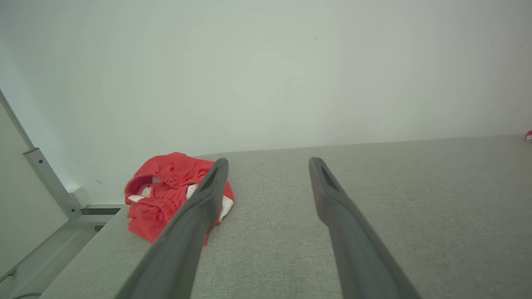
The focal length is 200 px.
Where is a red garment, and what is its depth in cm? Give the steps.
Location: (180, 169)
Opposite edges: (129, 227), (185, 155)
Apparent span = √((185 - 129)² + (227 - 155)²) = 91 px
Actual span ≈ 16.9 cm
Distance from the camera = focal length × actual span / apparent span = 200 × 16.9 / 91 = 37.1 cm
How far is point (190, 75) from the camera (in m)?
0.600
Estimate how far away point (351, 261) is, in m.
0.068
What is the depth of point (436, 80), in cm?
55.2
